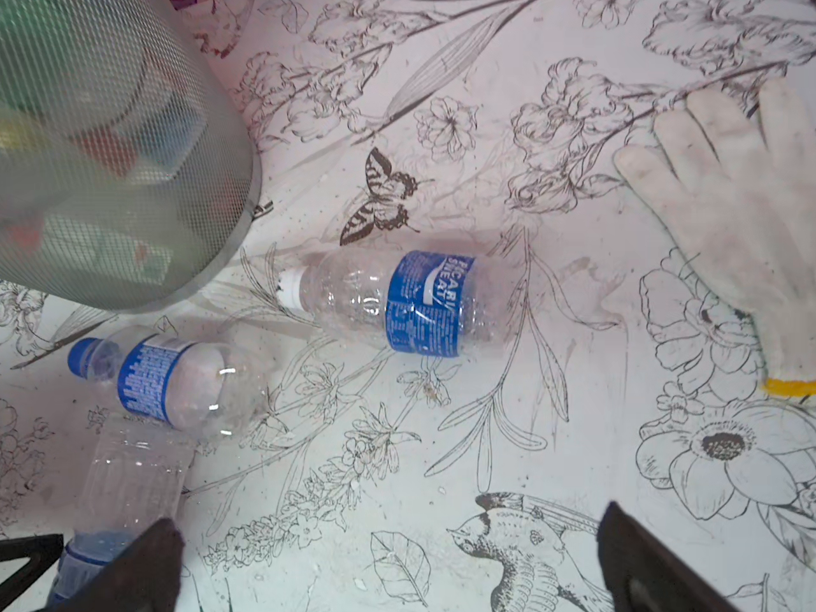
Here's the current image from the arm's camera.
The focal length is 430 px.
Cropping steadily from the left border, which object starts losing pixels first: the white-capped bottle at (423, 303) or the white glove at (769, 222)?
Answer: the white-capped bottle
After a horizontal flip of the picture, which one should I tell a viewer is the leftmost, the white-capped bottle at (423, 303) or the white glove at (769, 222)?
Answer: the white glove
